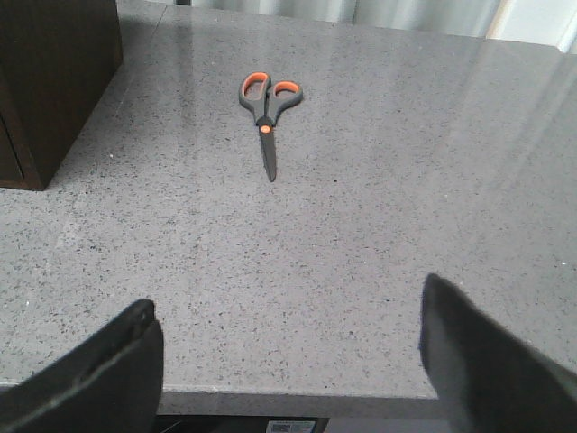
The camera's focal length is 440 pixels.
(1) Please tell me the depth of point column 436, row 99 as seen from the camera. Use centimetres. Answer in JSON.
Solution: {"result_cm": 59.9}
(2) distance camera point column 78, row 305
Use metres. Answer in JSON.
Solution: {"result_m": 0.316}
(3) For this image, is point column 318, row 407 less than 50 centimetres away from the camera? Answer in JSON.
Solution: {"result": true}
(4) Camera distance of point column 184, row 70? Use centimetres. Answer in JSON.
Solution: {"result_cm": 57.1}
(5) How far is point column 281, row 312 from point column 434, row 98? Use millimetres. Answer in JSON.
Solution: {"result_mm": 404}
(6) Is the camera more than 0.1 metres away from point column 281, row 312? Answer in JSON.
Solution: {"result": true}
